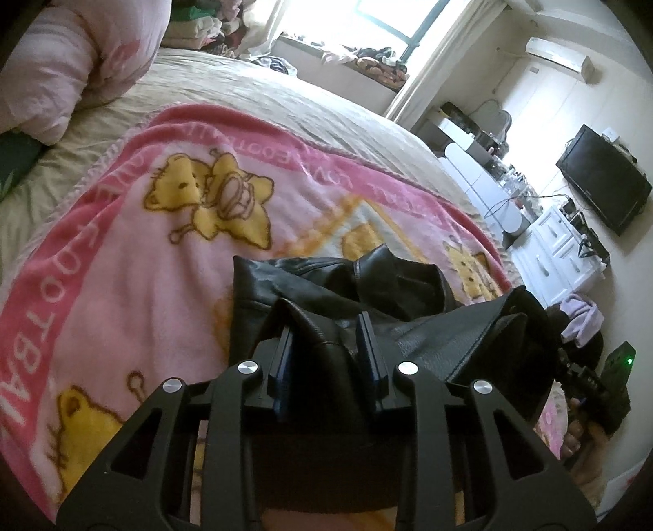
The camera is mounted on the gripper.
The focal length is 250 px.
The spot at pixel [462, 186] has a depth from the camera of 181.9 centimetres.
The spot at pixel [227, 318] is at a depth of 22.8 centimetres.
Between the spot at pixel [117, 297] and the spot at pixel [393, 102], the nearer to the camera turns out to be the spot at pixel [117, 297].
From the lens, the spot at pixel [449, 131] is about 205.7 centimetres away.
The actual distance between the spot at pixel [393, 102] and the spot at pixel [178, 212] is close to 271.7 centimetres.
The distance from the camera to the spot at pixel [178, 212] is 27.4 centimetres.
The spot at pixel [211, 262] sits 25.8 centimetres from the camera.
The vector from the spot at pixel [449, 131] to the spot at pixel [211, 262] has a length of 259.5 centimetres.
